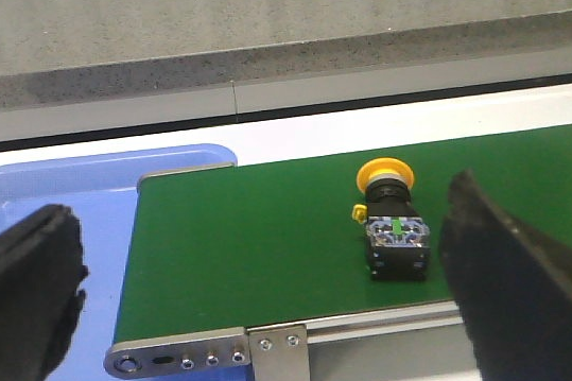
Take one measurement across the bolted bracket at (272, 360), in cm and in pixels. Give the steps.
True span ≈ 3.3 cm
Edge pixels: (251, 362), (307, 358)
Span in pixels = √((307 − 251)² + (362 − 358)²) = 56 px
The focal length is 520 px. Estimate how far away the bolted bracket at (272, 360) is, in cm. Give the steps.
Depth = focal length × true span / span in pixels = 520 × 3.3 / 56 = 30.6 cm
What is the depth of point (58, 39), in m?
0.626
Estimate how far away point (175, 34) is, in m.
0.615
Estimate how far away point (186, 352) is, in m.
0.296
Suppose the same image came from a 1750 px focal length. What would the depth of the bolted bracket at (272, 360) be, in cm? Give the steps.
Depth = focal length × true span / span in pixels = 1750 × 3.3 / 56 = 103.1 cm
